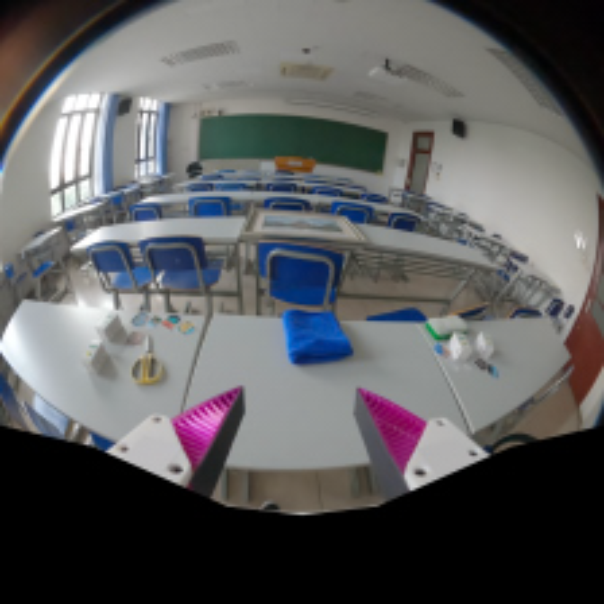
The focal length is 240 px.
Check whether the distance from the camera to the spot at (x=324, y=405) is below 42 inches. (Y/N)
Y

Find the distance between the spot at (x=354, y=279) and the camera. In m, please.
2.54 metres from the camera.

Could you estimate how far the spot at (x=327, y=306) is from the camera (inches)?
47 inches from the camera.

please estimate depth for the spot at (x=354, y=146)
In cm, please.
The spot at (x=354, y=146) sits about 577 centimetres away.

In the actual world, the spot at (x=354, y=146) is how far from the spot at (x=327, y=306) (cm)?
I get 664 centimetres.

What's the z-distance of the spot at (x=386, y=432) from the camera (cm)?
10 centimetres, roughly.

